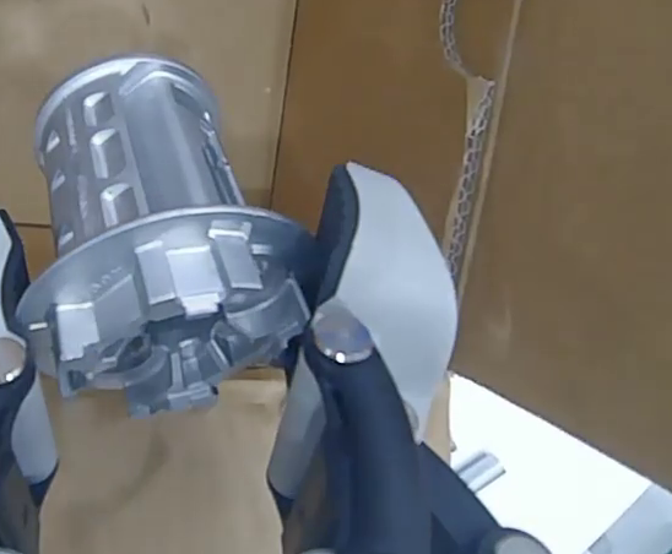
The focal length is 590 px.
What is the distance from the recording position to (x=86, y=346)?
0.307ft

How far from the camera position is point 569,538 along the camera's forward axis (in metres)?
0.538

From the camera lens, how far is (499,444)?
0.473 meters

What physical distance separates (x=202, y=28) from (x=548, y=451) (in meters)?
0.393

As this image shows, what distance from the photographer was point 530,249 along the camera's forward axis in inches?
7.60

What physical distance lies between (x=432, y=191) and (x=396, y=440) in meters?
0.141

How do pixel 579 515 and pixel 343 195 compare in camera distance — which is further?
pixel 579 515

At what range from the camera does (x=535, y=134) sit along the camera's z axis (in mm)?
188

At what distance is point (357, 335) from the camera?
0.301ft

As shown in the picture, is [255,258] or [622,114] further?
[622,114]

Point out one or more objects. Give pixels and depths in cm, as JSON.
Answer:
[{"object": "ribbed silver metal cylinder", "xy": [137, 173], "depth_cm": 10.9}]

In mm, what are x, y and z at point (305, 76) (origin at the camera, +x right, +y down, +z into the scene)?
(-14, -98, 292)

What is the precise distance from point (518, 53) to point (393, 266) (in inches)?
4.80

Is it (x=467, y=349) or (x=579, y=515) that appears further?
(x=579, y=515)

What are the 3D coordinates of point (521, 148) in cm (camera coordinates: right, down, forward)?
(5.5, -3.8, 19.3)

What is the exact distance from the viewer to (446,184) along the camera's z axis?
0.680 feet

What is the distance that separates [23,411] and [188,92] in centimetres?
7.7

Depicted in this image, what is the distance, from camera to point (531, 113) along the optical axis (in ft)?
0.621
